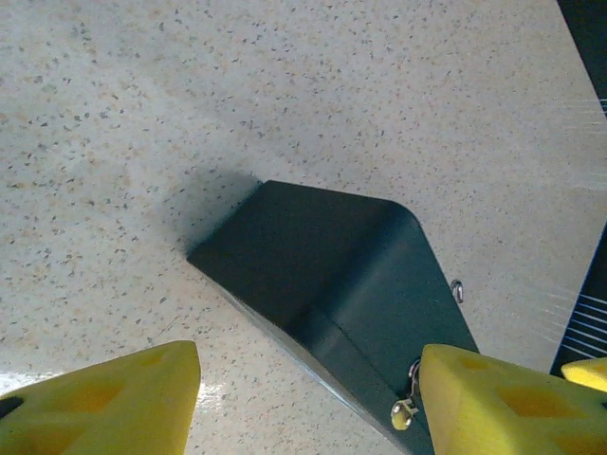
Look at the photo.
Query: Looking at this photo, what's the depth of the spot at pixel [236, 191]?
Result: 24.7 centimetres
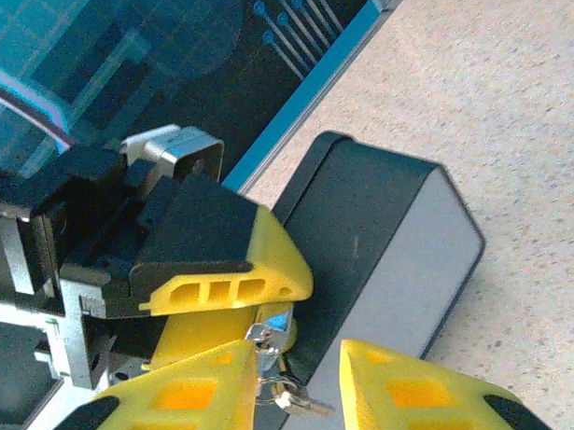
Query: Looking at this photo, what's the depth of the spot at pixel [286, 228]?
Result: 20.4 centimetres
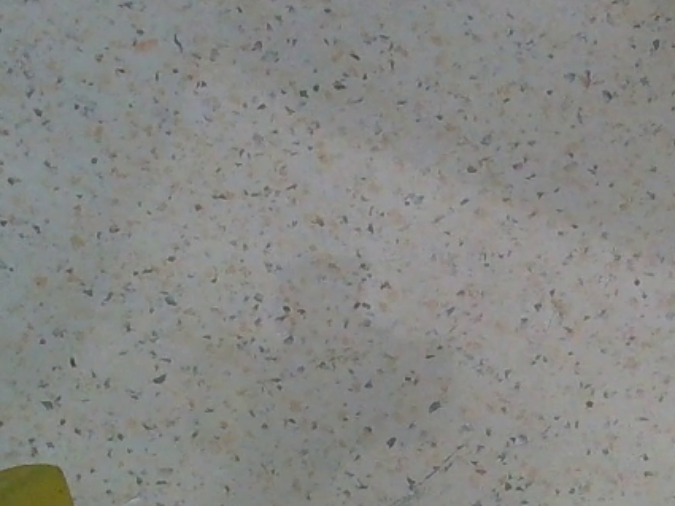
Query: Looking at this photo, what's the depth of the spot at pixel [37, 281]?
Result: 20.5 centimetres
